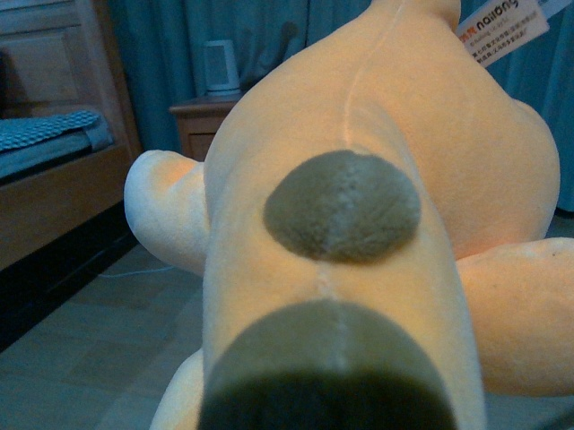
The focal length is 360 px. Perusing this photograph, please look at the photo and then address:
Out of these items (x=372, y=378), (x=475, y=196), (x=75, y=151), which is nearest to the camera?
(x=372, y=378)

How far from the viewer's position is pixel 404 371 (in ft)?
0.227

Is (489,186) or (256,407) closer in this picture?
(256,407)

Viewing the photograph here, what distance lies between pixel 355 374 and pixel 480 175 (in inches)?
2.67

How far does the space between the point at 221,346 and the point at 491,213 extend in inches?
3.28

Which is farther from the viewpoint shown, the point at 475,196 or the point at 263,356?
the point at 475,196

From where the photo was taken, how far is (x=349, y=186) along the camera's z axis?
0.081 m

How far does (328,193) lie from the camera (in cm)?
8.1

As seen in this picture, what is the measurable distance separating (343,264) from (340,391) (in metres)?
0.026

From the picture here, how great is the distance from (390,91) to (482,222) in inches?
1.80

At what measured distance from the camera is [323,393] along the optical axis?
0.218 ft

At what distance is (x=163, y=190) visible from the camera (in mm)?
130

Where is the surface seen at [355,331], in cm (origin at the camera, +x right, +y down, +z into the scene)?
(1.4, 2.3, 7.2)

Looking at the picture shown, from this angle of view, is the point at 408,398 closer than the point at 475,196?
Yes

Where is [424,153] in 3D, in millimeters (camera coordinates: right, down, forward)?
(37, -18, 96)

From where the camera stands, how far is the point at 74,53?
1.014 m

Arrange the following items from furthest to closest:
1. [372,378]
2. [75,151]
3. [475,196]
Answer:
[75,151] > [475,196] > [372,378]

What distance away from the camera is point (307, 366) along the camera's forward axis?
69 millimetres

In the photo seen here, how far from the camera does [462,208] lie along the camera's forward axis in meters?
0.099

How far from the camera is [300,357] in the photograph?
0.070 m

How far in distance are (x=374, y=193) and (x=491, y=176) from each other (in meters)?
0.043

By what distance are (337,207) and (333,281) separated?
0.016 m

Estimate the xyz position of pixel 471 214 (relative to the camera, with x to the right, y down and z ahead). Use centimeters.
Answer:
(5.2, -0.1, 10.1)
